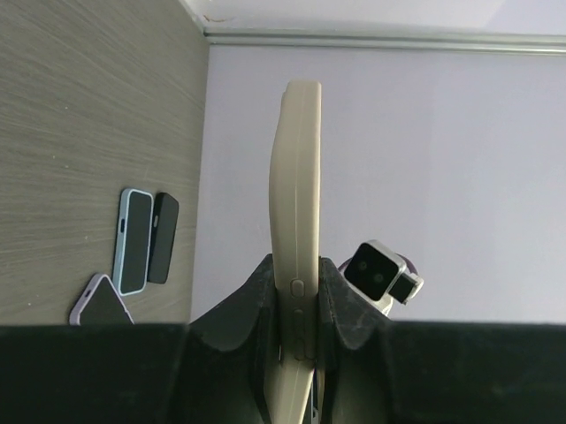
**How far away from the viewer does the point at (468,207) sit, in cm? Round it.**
80 cm

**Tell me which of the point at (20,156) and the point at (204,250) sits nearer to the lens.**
the point at (20,156)

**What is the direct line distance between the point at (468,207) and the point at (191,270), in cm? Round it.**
61 cm

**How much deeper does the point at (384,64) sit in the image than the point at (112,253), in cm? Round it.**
29 cm

